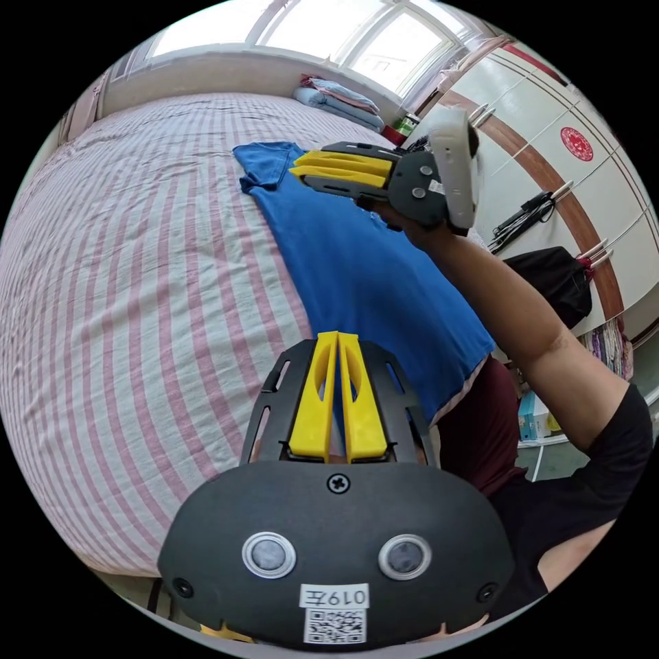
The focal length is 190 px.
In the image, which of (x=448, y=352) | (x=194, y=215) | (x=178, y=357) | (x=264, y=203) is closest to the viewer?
(x=178, y=357)

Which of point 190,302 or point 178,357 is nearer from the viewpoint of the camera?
point 178,357

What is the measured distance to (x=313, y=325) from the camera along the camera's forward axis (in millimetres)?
266

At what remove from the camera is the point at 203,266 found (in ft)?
0.77

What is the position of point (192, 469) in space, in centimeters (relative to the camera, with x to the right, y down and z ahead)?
(-15.0, 14.6, 14.3)

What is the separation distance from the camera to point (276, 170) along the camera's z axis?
353 mm

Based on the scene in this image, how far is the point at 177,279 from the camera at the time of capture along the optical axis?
0.21 m

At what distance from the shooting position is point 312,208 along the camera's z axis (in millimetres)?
353

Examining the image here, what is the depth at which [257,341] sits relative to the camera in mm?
228

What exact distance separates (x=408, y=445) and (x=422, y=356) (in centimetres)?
30.0

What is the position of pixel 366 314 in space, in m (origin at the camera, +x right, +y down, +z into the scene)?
(0.057, -0.031, 0.309)

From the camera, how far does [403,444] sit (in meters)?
0.06

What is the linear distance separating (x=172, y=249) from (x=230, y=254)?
3.78 inches

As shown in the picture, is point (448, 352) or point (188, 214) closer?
point (188, 214)

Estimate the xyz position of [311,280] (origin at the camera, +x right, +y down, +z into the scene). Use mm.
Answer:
(-30, -83, 292)

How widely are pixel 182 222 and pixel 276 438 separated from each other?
1.209 feet

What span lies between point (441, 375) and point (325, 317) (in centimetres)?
24.9

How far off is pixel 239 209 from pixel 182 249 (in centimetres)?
13.8

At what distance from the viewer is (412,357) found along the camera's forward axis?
1.036ft

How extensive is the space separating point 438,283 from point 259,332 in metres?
0.46

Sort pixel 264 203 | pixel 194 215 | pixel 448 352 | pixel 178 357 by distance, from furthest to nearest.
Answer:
1. pixel 448 352
2. pixel 264 203
3. pixel 194 215
4. pixel 178 357

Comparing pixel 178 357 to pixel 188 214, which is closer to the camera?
pixel 178 357

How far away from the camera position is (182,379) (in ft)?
0.57
